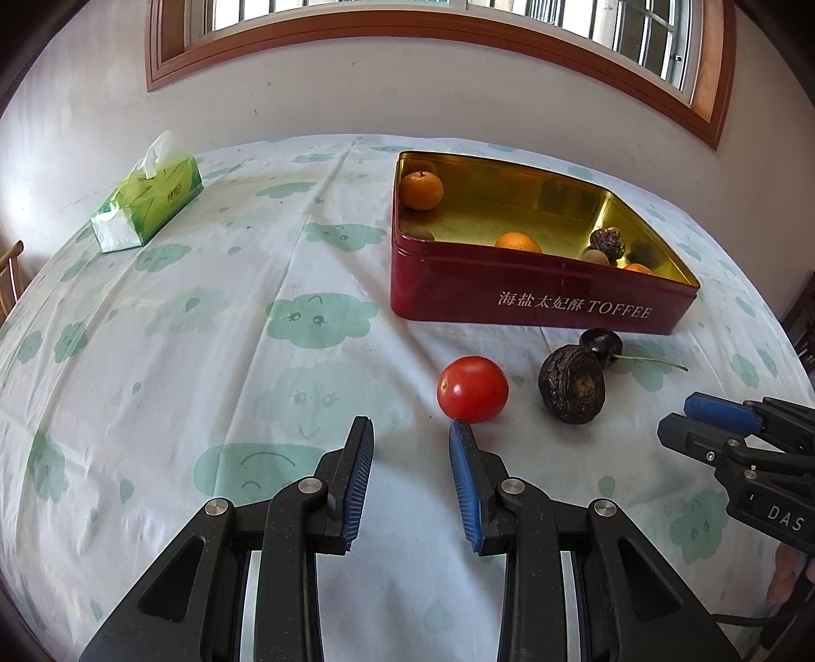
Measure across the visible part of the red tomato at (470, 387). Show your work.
True span ≈ 2.9 cm
Edge pixels: (439, 380), (507, 397)
Span in pixels = √((507 - 439)² + (397 - 380)²) = 70 px
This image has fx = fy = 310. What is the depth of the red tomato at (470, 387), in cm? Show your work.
Depth = focal length · true span / span in pixels = 310 · 2.9 / 70 = 12.8 cm
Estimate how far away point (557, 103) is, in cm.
47.7
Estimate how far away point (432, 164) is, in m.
0.264
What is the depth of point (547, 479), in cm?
12.2
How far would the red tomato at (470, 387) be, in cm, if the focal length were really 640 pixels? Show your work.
Depth = focal length · true span / span in pixels = 640 · 2.9 / 70 = 26.5 cm
